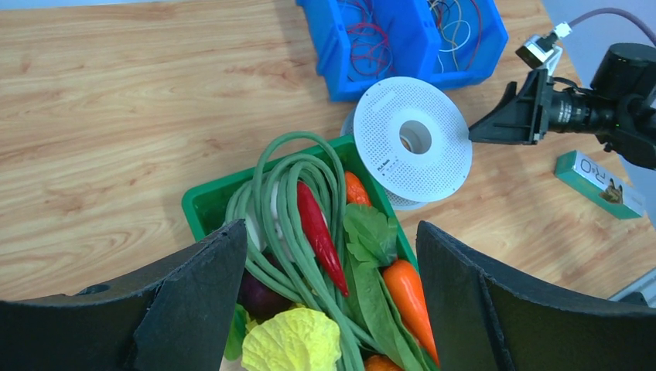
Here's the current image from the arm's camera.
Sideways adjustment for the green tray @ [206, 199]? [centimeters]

15.4 centimeters to the left

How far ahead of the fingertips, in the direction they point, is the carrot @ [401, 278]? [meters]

0.096 meters

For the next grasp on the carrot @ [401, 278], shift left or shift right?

Right

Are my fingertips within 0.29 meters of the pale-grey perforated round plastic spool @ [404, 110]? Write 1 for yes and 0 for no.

0

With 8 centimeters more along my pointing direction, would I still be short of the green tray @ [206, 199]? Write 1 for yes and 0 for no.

1

